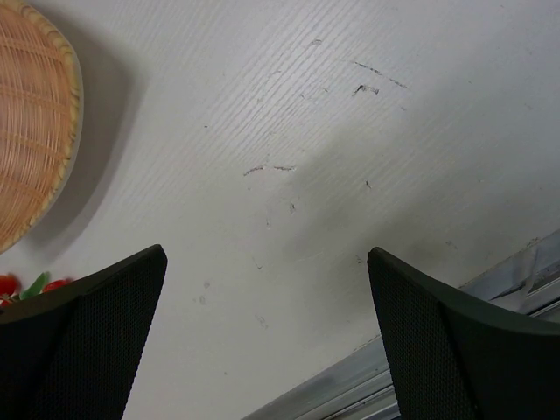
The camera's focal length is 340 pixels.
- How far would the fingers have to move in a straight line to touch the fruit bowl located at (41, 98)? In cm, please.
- 24.5 cm
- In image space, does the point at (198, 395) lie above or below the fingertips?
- below
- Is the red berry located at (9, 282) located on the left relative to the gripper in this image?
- yes
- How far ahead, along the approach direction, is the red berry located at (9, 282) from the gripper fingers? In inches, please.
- 3.4 in
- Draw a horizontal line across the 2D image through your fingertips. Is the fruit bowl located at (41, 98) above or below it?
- above
